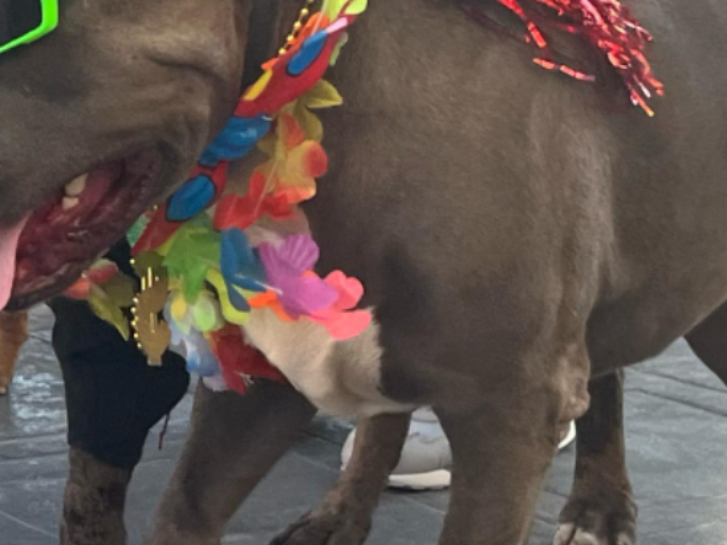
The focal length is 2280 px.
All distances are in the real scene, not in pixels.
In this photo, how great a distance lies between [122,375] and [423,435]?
1.27 meters

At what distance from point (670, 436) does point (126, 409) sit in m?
1.72

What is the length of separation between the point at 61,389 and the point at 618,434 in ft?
4.71

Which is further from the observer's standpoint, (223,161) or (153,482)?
(153,482)

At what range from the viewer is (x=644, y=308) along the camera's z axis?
3564mm

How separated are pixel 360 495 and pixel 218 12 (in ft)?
4.64

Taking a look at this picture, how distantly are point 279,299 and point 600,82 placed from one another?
2.08 ft

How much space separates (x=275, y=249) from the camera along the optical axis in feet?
10.2

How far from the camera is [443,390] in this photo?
127 inches

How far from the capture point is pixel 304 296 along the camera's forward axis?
3071mm

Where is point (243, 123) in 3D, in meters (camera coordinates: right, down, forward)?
(-0.16, -0.20, 3.05)

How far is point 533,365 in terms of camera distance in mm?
3250

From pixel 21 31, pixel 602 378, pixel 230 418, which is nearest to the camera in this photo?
pixel 21 31

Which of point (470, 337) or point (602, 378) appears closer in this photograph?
point (470, 337)

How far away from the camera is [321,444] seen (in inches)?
194

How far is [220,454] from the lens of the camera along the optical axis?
3.47 meters

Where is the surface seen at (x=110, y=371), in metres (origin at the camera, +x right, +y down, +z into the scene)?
(-0.39, 0.16, 3.54)

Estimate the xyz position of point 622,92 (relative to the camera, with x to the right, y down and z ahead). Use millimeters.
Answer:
(384, -268, 3406)

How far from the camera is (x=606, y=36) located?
3356 mm

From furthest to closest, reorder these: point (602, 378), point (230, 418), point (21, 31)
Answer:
point (602, 378) > point (230, 418) > point (21, 31)

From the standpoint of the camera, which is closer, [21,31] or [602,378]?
[21,31]

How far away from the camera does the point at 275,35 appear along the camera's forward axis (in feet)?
10.0

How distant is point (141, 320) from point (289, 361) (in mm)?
263
